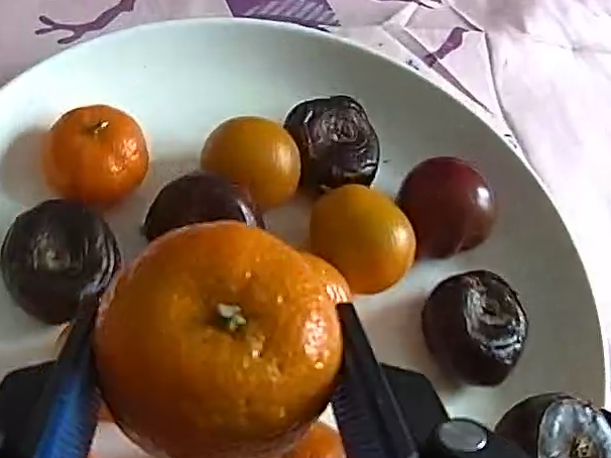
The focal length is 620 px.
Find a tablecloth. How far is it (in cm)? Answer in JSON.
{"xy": [598, 145], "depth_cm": 29.3}
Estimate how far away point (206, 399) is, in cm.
9.1
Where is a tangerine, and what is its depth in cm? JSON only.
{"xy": [220, 362], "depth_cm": 9.2}
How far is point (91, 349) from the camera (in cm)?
10.4
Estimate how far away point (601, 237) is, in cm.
25.9
